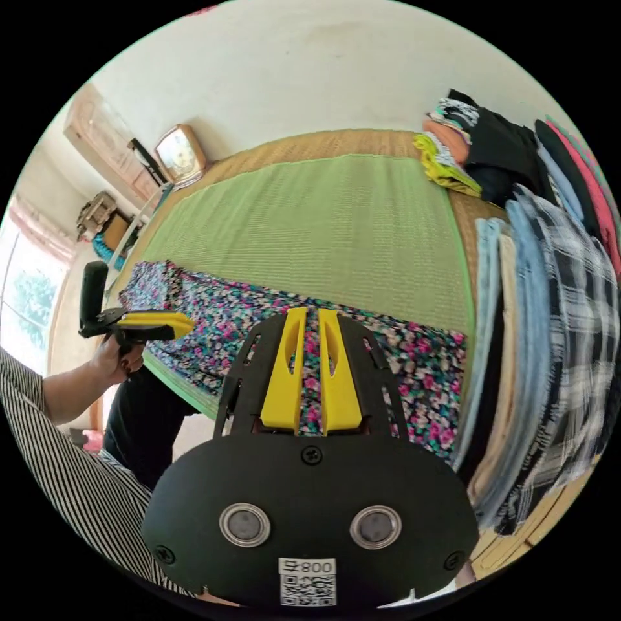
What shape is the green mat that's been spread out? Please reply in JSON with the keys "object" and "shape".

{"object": "green mat", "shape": "rectangular"}

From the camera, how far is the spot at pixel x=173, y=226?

60.0 centimetres.

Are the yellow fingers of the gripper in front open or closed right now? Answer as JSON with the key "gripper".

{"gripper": "open"}

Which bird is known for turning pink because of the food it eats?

The flamingo

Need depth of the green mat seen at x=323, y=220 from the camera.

35.8 centimetres.

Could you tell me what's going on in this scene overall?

A black and yellow gripper is held over a floral garment laid out on a green woven mat. Other clothes, including denim and a plaid piece, are arranged on the right, with a folded pile near the wall. On the left, someone in a striped top holds another yellow-tipped gripper near a bright window.

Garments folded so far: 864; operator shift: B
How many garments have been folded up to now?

864 garments

